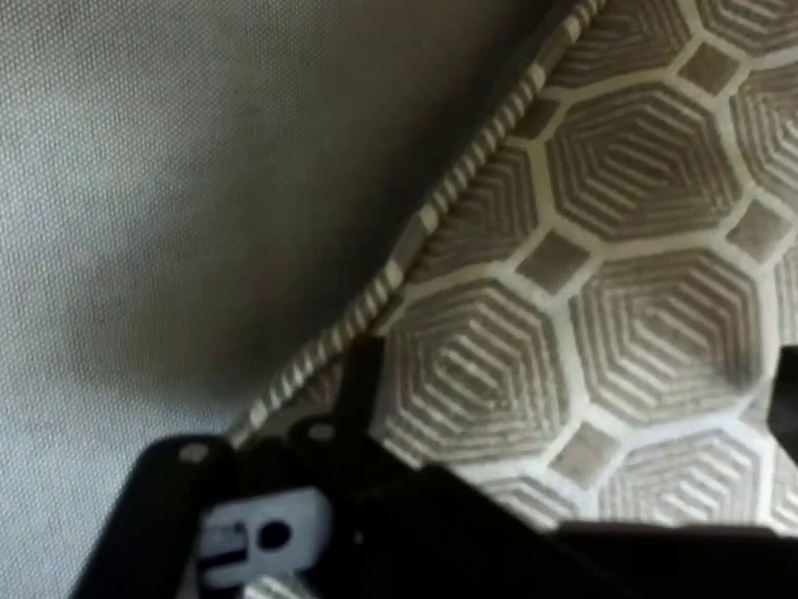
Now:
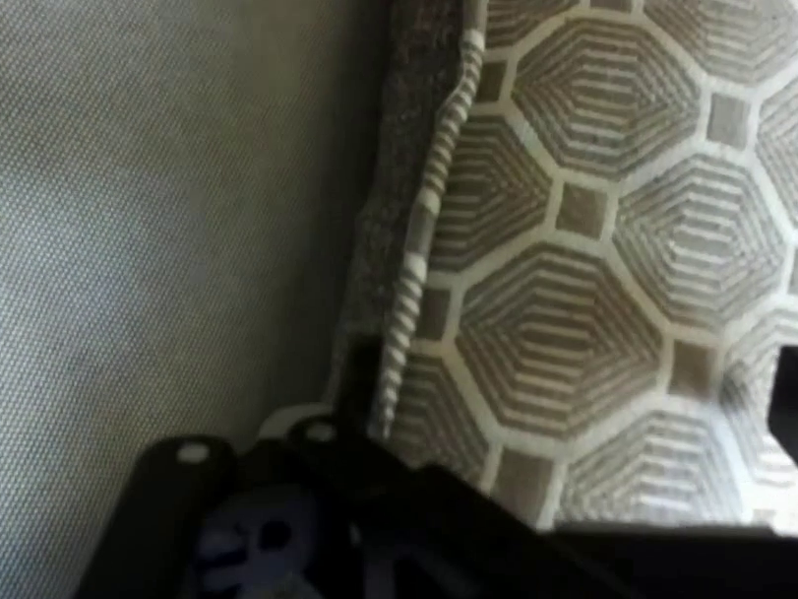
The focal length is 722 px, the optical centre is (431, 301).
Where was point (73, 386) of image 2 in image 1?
[246, 127]
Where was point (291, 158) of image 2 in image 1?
[484, 13]
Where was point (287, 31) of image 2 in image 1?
out of view
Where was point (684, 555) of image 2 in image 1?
on the gripper
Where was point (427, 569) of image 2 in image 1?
on the gripper
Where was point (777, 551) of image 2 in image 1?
on the gripper
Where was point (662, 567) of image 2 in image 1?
on the gripper
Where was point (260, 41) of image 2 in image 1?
out of view
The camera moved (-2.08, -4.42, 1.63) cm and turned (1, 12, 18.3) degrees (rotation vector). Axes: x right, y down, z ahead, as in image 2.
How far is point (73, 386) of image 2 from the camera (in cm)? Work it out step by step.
Same point in image 1: (246, 127)
Lens distortion: small
Without the rotation = (246, 127) rotated by (-1, -12, -18.3) degrees = (27, 223)
Parallax in y = 223 - 386 = -163 px
Pixels from centre = 223 - 301 = -78 px
Depth = (focal length × move down - pixels from centre × move ahead) / parallax = (722 × (-4.42) - (-78) × 1.63) / (-163) = (-3191.24 - (-127.14)) / (-163) = -3064.1 / (-163) = 18.8 cm
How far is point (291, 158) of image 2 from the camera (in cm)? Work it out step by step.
Same point in image 1: (484, 13)
Lens distortion: small
Without the rotation = (484, 13) rotated by (-1, -12, -18.3) degrees = (242, 44)
Parallax in y = 44 - 158 = -114 px
Pixels from centre = 44 - 301 = -257 px
Depth = (focal length × move down - pixels from centre × move ahead) / parallax = (722 × (-4.42) - (-257) × 1.63) / (-114) = (-3191.24 - (-418.91)) / (-114) = -2772.33 / (-114) = 24.3 cm
